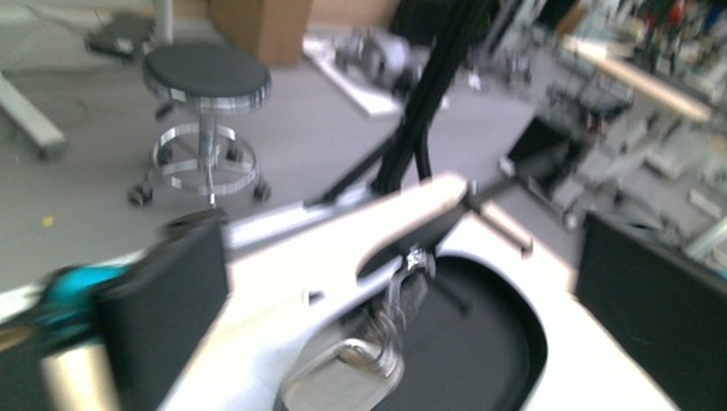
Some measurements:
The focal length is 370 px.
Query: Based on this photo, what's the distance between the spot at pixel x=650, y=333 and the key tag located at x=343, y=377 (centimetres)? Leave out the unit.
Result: 26
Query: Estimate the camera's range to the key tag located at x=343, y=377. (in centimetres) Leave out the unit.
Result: 30
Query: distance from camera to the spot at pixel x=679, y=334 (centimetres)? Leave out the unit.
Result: 7
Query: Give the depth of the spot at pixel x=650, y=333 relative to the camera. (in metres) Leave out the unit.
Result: 0.08
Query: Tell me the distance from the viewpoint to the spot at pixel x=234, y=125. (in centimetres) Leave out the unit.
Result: 156
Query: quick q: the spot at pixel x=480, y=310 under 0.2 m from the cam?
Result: no
